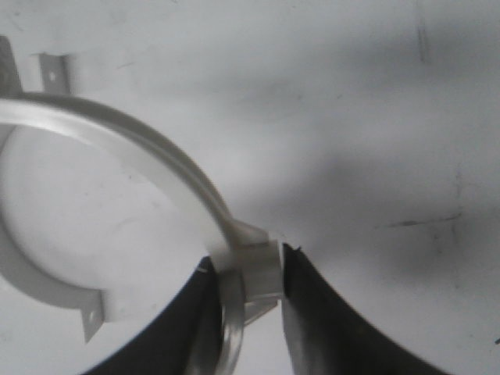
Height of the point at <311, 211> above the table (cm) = 0.0
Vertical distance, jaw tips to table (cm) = 9.2
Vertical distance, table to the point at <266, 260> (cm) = 9.6
